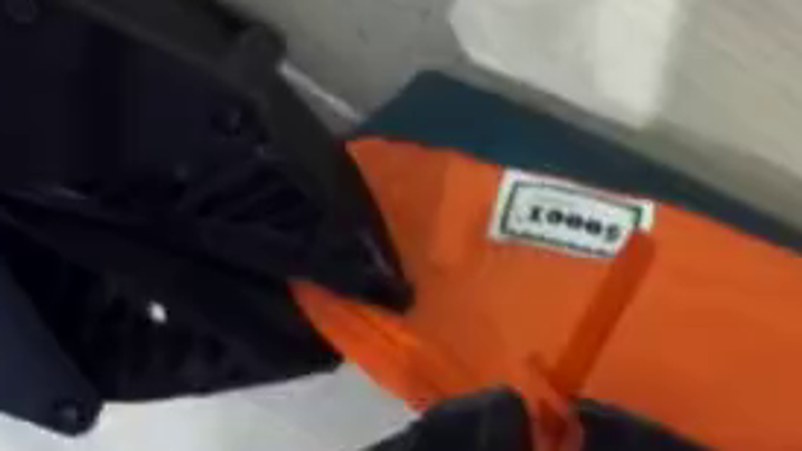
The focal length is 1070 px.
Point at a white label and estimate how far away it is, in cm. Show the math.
Location: (557, 215)
Endpoints: (495, 203), (633, 230)
Size in the image = √((633 − 495)² + (230 − 203)²) = 141 px
Actual size ≈ 3.3 cm
Depth = focal length × actual size / size in the image = 1070 × 3.3 / 141 = 25.0 cm
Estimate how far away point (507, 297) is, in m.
0.24
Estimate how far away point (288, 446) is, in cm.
35.1
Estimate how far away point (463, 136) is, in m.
0.27
